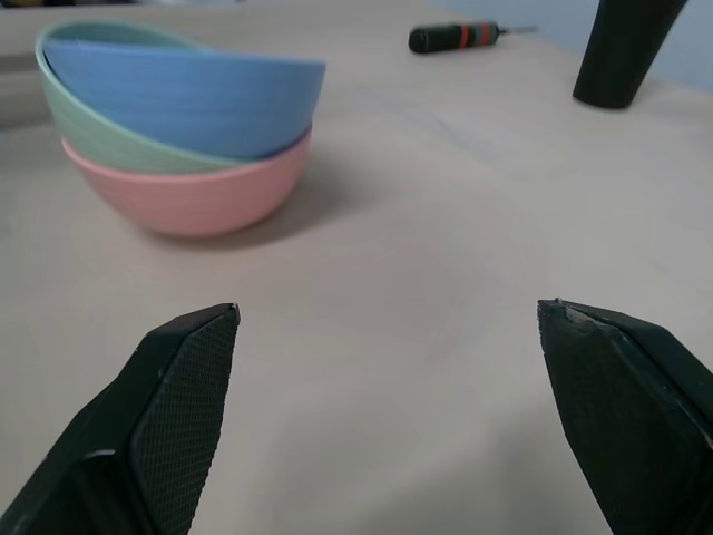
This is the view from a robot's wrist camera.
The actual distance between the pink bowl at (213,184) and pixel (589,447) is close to 175 millimetres.
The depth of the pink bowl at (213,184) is 199 millimetres.
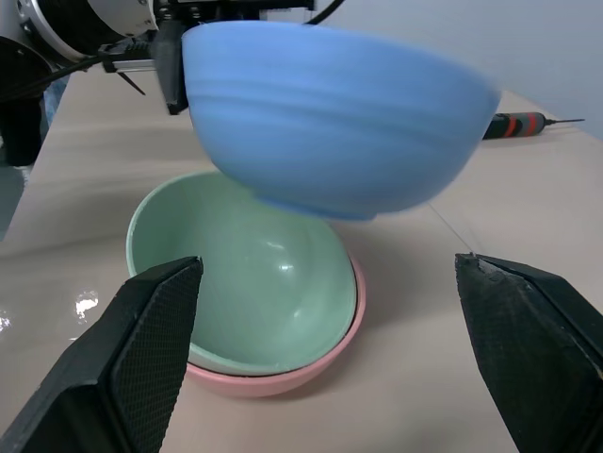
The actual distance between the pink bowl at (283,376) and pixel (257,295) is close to 90 millimetres.
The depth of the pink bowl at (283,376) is 172 millimetres.
